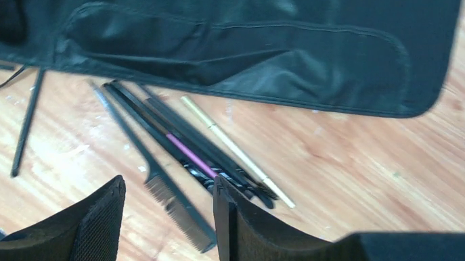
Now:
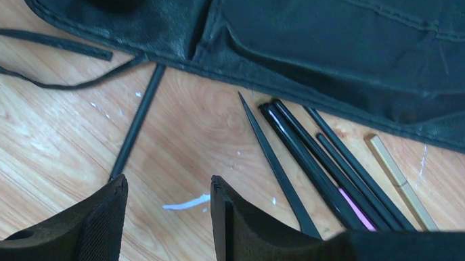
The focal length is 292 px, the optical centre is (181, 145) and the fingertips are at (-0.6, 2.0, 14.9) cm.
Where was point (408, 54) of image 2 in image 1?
[188, 40]
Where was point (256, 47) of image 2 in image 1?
[94, 50]
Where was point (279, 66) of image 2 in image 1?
[111, 59]
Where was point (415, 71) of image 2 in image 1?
[192, 50]
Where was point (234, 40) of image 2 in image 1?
[79, 49]
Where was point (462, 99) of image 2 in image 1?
[231, 63]
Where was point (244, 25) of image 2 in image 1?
[83, 39]
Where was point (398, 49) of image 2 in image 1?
[181, 38]
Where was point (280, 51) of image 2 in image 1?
[108, 50]
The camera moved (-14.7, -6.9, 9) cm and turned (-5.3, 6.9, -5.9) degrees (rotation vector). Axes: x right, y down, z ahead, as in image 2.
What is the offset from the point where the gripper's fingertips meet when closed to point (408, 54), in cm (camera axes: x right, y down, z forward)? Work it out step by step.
In image 1: (188, 40)
Lens distortion: small
Corrected for the turn = (188, 40) rotated by (5.3, -6.9, 5.9) degrees = (165, 8)
Disparity in x = 165 - 408 = -243 px
Pixels from centre = 165 - 181 = -16 px
Depth = (focal length · move right - pixels from centre · move ahead) / disparity = (292 · (-14.7) - (-16) · 9) / (-243) = (-4292.4 - (-144)) / (-243) = -4148.4 / (-243) = 17.1 cm
Right of the camera ≈ 13.5 cm
Down from the camera ≈ -5.4 cm
From the fingertips = (right, down, depth) - fingertips = (13.5, -5.4, 17.1) - (-0.6, 2.0, 14.9) = (14.1, -7.4, 2.2) cm
Between the fingers? no
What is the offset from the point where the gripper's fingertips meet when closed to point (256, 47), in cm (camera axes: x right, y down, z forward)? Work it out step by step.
In image 1: (94, 50)
Lens distortion: small
Corrected for the turn = (94, 50) rotated by (5.3, -6.9, 5.9) degrees = (63, 3)
Disparity in x = 63 - 256 = -193 px
Pixels from centre = 63 - 181 = -118 px
Depth = (focal length · move right - pixels from centre · move ahead) / disparity = (292 · (-14.7) - (-118) · 9) / (-193) = (-4292.4 - (-1062)) / (-193) = -3230.4 / (-193) = 16.7 cm
Right of the camera = (x - centre x) · depth / focal length = (256 - 181) · 16.7 / 292 = 4.3 cm
Down from the camera = (y - centre y) · depth / focal length = (47 - 145) · 16.7 / 292 = -5.6 cm
From the fingertips = (right, down, depth) - fingertips = (4.3, -5.6, 16.7) - (-0.6, 2.0, 14.9) = (4.9, -7.6, 1.8) cm
Between the fingers? no
